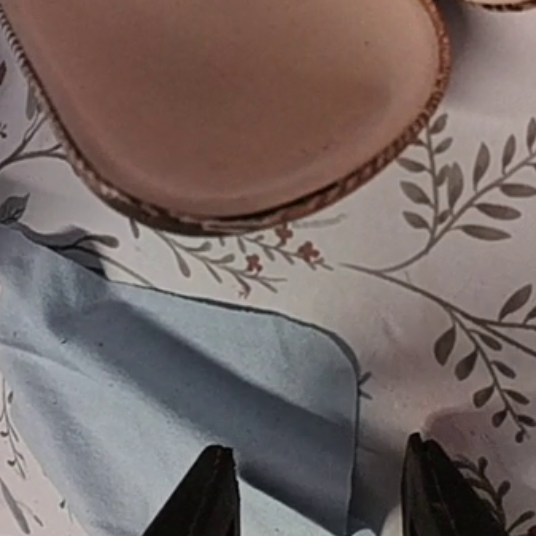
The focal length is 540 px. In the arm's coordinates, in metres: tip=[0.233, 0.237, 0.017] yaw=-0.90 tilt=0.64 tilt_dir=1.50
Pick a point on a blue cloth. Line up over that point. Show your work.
Blue cloth: pixel (128, 376)
Where the gripper would land: (343, 444)
Offset right in the picture ~ -0.059 m
Offset up in the picture ~ 0.005 m
Picture right, in the arm's axes = (cos(yaw), sin(yaw)) = (cos(-0.90), sin(-0.90)) = (0.622, -0.783)
Picture up, in the arm's axes = (-sin(yaw), cos(yaw)) = (0.783, 0.622)
Move = offset right * picture right + offset up * picture up = -0.059 * (0.622, -0.783) + 0.005 * (0.783, 0.622) = (-0.033, 0.049) m
New position = tip + move = (0.233, 0.237) + (-0.033, 0.049) = (0.200, 0.286) m
Distance to move = sqrt((-0.033)**2 + 0.049**2) = 0.059 m
Lined up already (within 0.02 m)? 0.059 >= 0.02, so no
